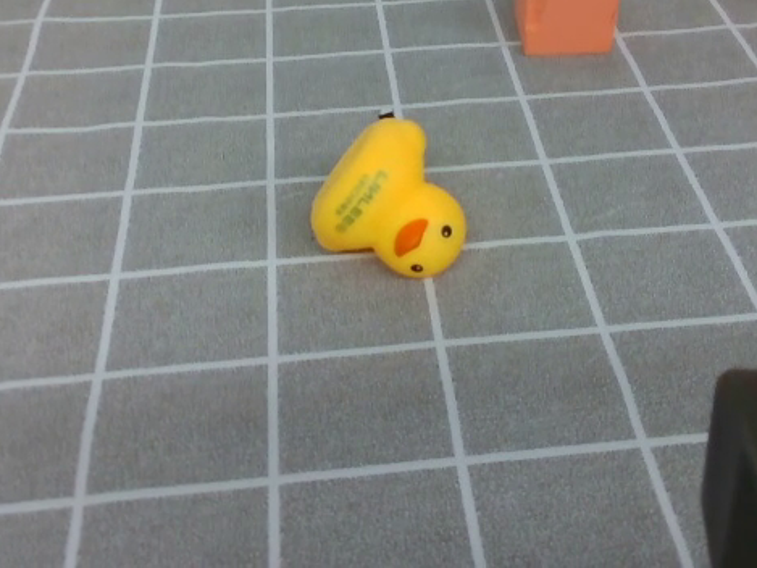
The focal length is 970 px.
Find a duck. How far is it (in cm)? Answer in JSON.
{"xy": [378, 204], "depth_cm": 28.8}
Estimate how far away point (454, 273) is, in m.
0.312
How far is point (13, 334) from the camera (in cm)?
29.4
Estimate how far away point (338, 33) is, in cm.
42.4
